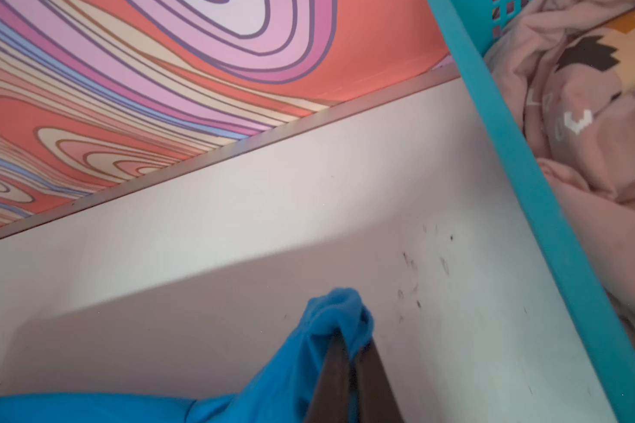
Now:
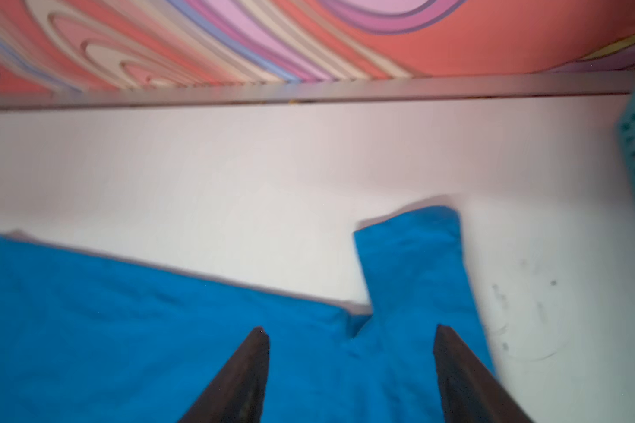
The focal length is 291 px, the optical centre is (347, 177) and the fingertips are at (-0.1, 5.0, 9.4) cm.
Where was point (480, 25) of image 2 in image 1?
[355, 52]
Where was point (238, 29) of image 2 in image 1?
[188, 113]
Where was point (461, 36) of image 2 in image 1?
[347, 65]
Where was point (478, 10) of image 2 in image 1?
[346, 43]
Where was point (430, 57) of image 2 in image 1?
[332, 88]
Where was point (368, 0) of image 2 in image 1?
[264, 62]
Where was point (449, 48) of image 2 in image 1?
[342, 77]
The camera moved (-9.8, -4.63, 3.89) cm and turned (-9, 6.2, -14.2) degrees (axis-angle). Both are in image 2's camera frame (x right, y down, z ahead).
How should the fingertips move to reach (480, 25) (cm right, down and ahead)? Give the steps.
In image 1: (355, 52)
Lens distortion: small
With the camera's turn undone = (355, 52) rotated by (9, -6.2, 14.2) degrees = (362, -3)
Parallax in x = 362 − 480 = -118 px
Pixels from centre = 362 − 347 = 15 px
Depth = (focal length × move right − pixels from centre × move ahead) ÷ parallax = (291 × (-9.8) − 15 × 3.89) ÷ (-118) = (-2851.8 − 58.35) ÷ (-118) = -2910.15 ÷ (-118) = 24.7 cm
Right of the camera ≈ 11.3 cm
Down from the camera ≈ -12.2 cm
From the fingertips = (right, down, depth) − fingertips = (11.3, -12.2, 24.7) − (-0.1, 5.0, 9.4) = (11.4, -17.2, 15.3) cm
Between the fingers? no
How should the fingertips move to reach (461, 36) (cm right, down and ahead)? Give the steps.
In image 1: (347, 65)
Lens distortion: small
With the camera's turn undone = (347, 65) rotated by (9, -6.2, 14.2) degrees = (350, 9)
Parallax in x = 350 − 461 = -111 px
Pixels from centre = 350 − 347 = 3 px
Depth = (focal length × move right − pixels from centre × move ahead) ÷ parallax = (291 × (-9.8) − 3 × 3.89) ÷ (-111) = (-2851.8 − 11.67) ÷ (-111) = -2863.47 ÷ (-111) = 25.8 cm
Right of the camera ≈ 10.1 cm
Down from the camera ≈ -11.8 cm
From the fingertips = (right, down, depth) − fingertips = (10.1, -11.8, 25.8) − (-0.1, 5.0, 9.4) = (10.2, -16.8, 16.4) cm
Between the fingers? no
